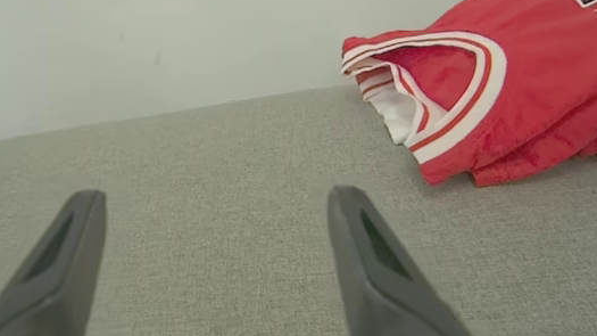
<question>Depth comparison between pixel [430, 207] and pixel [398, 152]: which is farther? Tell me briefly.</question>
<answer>Pixel [398, 152] is further.</answer>
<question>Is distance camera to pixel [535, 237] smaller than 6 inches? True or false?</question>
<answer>false</answer>
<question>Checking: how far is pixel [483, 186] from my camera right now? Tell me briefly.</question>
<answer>It's roughly 12.7 inches from the lens.</answer>
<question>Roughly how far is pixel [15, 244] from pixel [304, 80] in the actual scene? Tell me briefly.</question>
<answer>16.0 inches or so.</answer>
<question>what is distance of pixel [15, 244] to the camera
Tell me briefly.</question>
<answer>Maybe 12.6 inches.</answer>
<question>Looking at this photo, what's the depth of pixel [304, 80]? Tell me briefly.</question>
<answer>Roughly 25.8 inches.</answer>
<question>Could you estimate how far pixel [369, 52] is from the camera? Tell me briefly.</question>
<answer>Pixel [369, 52] sits about 16.4 inches away.</answer>
